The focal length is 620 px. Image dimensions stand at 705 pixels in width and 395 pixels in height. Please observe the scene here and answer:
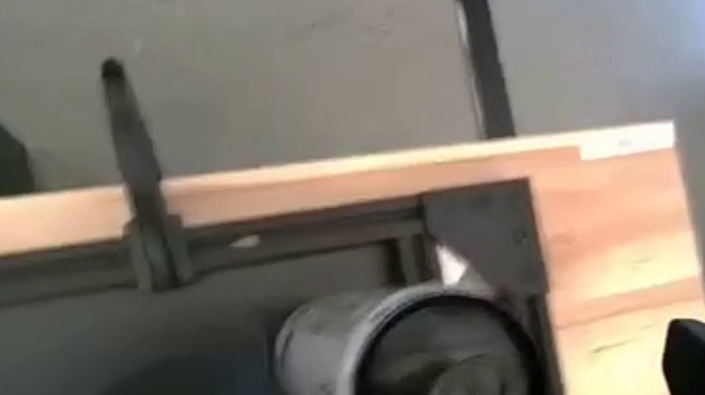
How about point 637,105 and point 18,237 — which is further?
point 637,105

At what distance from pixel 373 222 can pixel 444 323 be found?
0.15 m

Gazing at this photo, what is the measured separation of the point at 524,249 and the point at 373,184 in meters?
0.09

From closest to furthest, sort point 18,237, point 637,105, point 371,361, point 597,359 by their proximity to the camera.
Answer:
point 371,361, point 18,237, point 597,359, point 637,105

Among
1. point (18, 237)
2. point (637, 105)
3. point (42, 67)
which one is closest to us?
point (18, 237)

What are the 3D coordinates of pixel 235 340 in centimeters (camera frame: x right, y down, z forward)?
(-1.7, 2.2, 9.3)

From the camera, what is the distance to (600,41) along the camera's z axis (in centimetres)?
137.4

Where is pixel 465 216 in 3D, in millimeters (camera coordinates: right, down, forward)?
(58, 10, 312)

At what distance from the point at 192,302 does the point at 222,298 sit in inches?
0.55

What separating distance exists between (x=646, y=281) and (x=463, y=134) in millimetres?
925

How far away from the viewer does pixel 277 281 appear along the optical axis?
30.4cm

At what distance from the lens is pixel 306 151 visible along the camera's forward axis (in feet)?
3.86

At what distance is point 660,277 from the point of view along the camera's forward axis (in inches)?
14.09

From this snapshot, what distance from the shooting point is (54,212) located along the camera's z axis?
27.7 centimetres

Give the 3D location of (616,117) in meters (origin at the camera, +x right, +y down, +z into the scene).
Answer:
(0.596, -0.181, 1.360)

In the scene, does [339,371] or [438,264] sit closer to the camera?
[339,371]

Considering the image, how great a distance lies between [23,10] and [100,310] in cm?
98.7

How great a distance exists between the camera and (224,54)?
1166 mm

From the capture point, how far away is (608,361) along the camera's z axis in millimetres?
335

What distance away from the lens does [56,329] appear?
281mm

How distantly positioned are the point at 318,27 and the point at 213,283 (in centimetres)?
98.5

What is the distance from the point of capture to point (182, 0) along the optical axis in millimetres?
1161
